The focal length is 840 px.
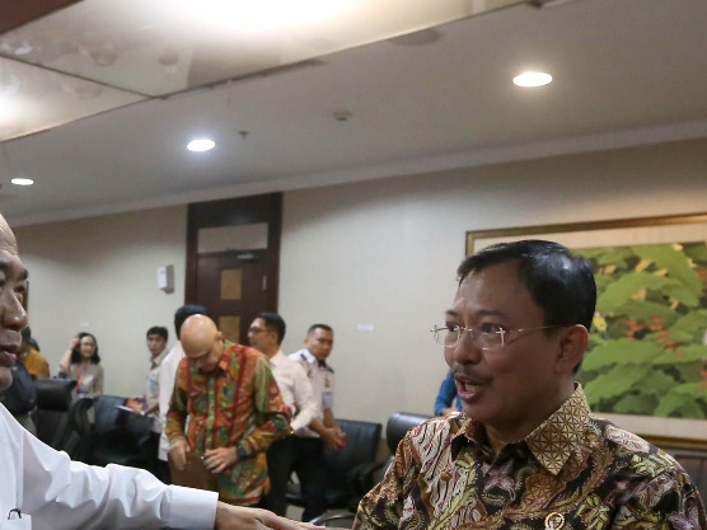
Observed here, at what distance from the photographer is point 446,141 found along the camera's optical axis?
6495mm

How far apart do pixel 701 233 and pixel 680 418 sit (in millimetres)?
1223

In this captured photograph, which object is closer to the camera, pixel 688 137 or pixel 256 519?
pixel 256 519

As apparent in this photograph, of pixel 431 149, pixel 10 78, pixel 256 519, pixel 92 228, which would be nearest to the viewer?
pixel 256 519

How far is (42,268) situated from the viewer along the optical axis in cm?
1063

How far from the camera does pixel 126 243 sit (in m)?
9.56

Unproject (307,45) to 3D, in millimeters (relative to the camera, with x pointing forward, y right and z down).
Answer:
(3481, -186, -856)

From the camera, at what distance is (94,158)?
24.3ft

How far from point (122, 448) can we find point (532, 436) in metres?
5.94

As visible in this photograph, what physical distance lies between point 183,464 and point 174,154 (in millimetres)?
3809

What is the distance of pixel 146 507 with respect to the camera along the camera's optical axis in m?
1.57

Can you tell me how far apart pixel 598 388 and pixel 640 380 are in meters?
0.30

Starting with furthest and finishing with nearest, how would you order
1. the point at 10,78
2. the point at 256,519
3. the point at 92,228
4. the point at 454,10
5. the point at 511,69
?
1. the point at 92,228
2. the point at 511,69
3. the point at 10,78
4. the point at 454,10
5. the point at 256,519

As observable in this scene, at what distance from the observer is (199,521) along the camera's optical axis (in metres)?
1.54

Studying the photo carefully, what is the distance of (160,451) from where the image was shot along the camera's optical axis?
6027 millimetres

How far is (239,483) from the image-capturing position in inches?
156

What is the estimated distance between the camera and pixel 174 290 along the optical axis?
29.5 feet

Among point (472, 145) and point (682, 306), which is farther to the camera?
point (472, 145)

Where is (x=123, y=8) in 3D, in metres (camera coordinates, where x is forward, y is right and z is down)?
(3.14, -0.82, -0.90)

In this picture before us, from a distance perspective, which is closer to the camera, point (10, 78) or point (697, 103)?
point (10, 78)

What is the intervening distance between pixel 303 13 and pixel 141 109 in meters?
2.97

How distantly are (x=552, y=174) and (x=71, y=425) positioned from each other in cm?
421

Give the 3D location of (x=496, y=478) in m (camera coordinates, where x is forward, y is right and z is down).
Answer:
(1.23, 0.21, 0.32)
